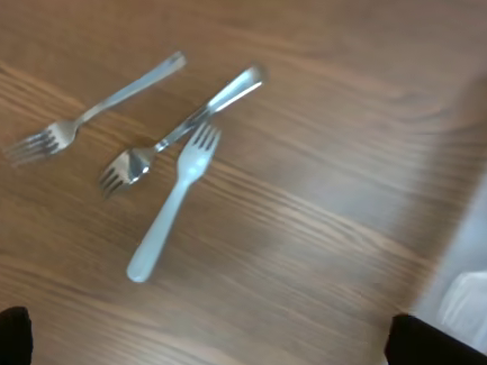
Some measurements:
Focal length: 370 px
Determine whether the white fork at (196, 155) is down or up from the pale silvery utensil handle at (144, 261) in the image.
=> Up
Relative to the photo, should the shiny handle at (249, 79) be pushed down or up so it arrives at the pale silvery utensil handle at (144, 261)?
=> Down
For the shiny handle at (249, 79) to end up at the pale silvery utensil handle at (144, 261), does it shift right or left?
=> Left
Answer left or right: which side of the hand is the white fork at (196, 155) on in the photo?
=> Left
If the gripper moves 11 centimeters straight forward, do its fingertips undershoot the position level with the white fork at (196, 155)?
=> Yes
